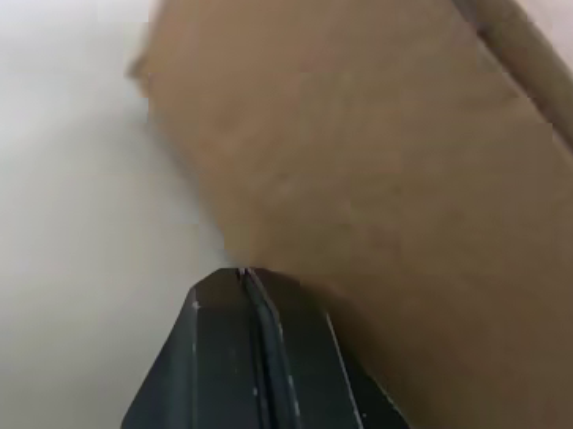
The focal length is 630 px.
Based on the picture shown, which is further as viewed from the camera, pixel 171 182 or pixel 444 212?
pixel 171 182

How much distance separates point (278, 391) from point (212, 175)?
0.05m

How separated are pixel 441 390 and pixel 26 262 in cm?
6.1

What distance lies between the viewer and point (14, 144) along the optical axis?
3.94 inches

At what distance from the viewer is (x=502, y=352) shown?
7.1cm

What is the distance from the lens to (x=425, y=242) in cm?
7.1

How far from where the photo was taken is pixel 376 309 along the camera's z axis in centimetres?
7.9

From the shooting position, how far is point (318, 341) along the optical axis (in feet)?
0.22

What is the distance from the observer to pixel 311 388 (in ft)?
0.20

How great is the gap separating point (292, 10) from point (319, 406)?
45 mm

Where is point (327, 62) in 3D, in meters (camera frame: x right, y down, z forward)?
(0.004, -0.017, 0.073)

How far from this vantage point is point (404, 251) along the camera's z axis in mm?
73

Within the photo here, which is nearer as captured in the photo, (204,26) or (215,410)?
(215,410)

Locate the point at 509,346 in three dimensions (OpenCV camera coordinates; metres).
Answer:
(0.024, 0.014, 0.070)

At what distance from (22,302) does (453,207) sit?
0.197 feet

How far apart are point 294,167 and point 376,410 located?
32mm

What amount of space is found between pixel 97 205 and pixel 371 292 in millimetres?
48

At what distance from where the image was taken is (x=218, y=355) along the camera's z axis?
0.07 m

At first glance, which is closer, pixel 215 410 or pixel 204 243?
pixel 215 410

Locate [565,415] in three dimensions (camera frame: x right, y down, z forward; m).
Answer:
(0.029, 0.022, 0.070)

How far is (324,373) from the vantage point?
6.4 cm
